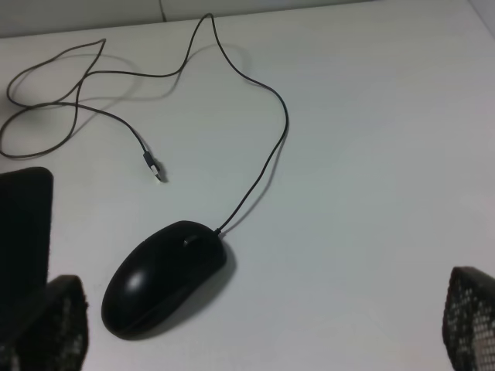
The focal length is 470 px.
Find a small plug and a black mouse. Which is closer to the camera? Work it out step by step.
Small plug: pixel (147, 154), depth ≈ 48.0 cm
Black mouse: pixel (175, 259), depth ≈ 37.7 cm
Comparison: 37.7 < 48.0
Closer to the camera: black mouse
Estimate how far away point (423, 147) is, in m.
0.49
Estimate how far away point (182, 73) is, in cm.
58.2
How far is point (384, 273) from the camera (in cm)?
40.3
